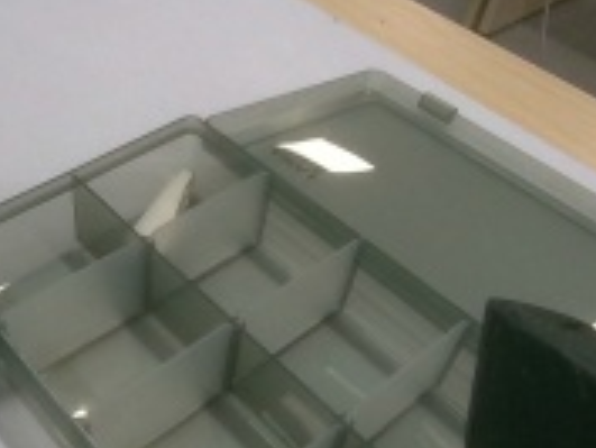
Q1. Can you measure point (432, 217) to point (240, 402)?
[A] 10 centimetres [B] 20 centimetres [C] 14 centimetres
A1. C

Q2. For my depth test, please say which of point (240, 402) and point (483, 65) is the farther object.
[A] point (240, 402) [B] point (483, 65)
A2. B

Q3. Tell me the distance from the viewpoint to point (203, 355).
[A] 24 centimetres [B] 39 centimetres
A3. A

Q4. Range to the box at pixel (237, 355)?
[A] 17 centimetres [B] 25 centimetres
A4. B

Q5. What's the depth to point (18, 224)?
[A] 27 centimetres [B] 59 centimetres
A5. A

